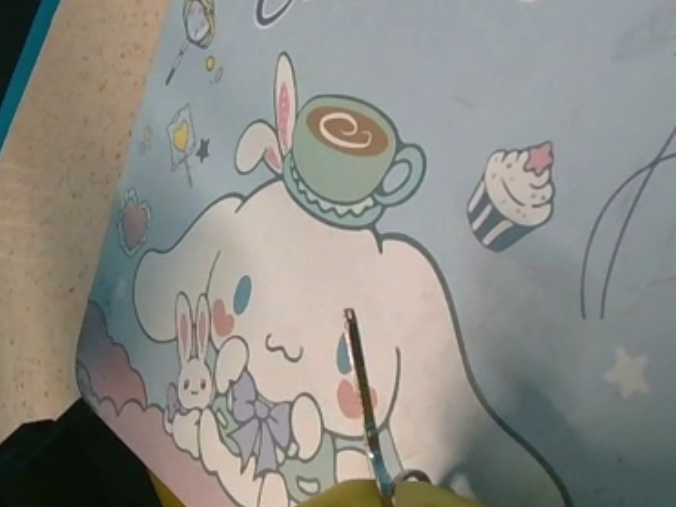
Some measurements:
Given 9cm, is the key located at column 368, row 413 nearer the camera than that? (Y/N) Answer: N
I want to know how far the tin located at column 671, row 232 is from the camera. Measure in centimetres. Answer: 8.1
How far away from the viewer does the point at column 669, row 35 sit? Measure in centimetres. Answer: 8.7
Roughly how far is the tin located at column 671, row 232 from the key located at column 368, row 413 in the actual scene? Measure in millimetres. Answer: 53
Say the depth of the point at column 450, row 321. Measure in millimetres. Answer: 104
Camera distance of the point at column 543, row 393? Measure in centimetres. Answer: 9.1
